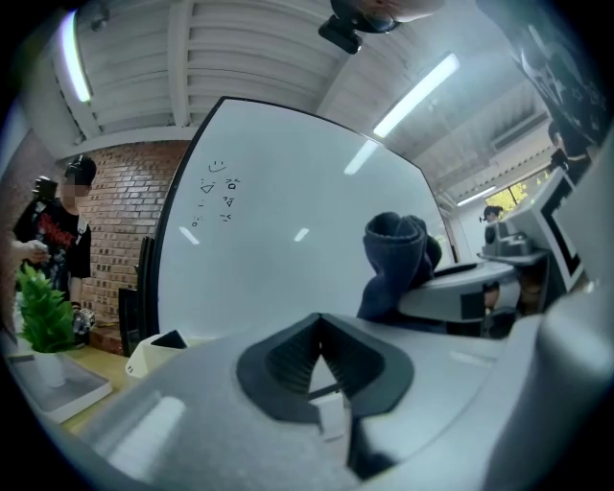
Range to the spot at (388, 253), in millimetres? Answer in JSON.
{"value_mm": 84}
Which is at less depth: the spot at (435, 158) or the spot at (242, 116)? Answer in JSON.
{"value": "spot at (242, 116)"}
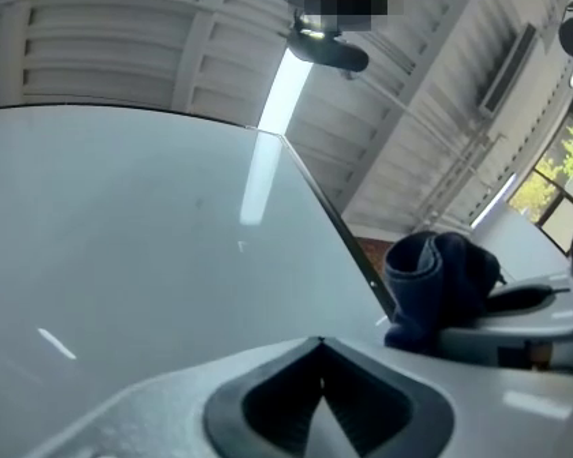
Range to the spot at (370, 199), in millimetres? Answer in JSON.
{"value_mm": 2126}
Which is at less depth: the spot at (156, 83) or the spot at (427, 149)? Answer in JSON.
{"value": "spot at (156, 83)"}
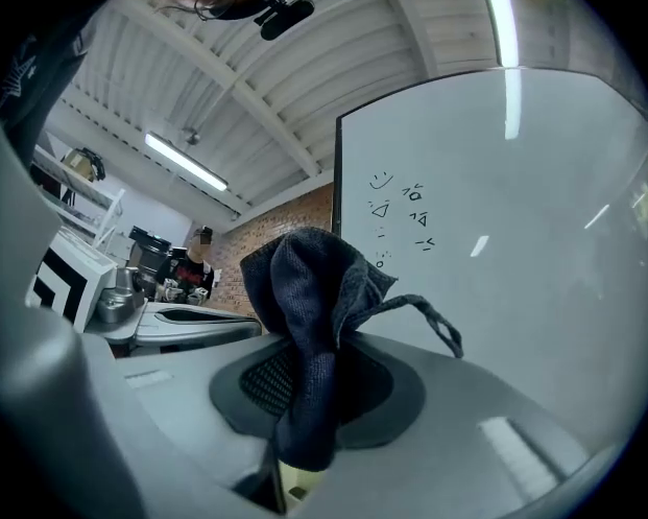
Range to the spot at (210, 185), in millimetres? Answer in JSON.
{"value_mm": 1903}
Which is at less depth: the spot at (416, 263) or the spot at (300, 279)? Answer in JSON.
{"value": "spot at (300, 279)"}
